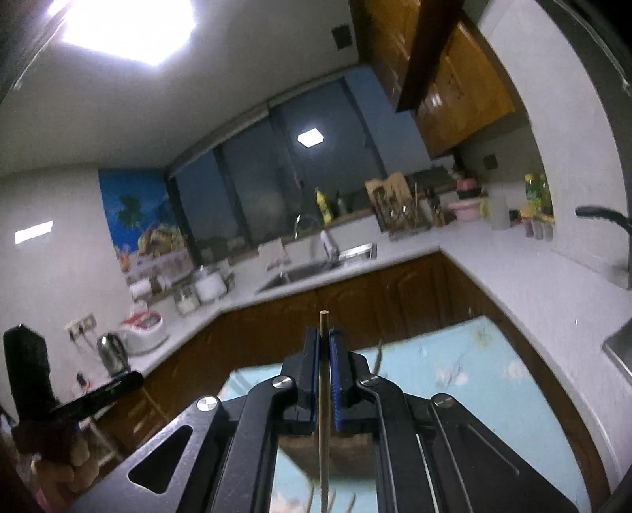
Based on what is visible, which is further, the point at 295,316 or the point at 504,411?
the point at 295,316

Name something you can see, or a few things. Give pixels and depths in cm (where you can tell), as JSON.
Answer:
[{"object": "kettle", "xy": [112, 353]}, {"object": "cloth", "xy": [467, 378], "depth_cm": 38.0}]

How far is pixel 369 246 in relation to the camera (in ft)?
5.479

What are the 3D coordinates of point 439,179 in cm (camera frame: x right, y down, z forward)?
(92.0, -70.9, 163.2)

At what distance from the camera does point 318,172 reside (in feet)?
6.163

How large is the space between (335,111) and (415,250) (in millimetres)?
1385

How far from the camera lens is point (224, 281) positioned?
2074 millimetres

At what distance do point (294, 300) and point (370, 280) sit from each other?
0.457 metres

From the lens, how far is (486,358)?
399 millimetres

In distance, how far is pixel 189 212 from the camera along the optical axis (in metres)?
2.243

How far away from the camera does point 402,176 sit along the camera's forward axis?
1538mm

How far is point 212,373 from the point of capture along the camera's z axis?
130.3 cm

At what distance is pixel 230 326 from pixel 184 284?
0.678 m

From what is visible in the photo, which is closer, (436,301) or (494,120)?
(494,120)

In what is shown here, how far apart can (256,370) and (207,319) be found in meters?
0.880

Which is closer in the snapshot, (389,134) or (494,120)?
(494,120)

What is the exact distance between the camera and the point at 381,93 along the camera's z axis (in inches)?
61.13

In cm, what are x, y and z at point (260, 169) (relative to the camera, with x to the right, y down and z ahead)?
(-54.3, -90.4, 199.3)
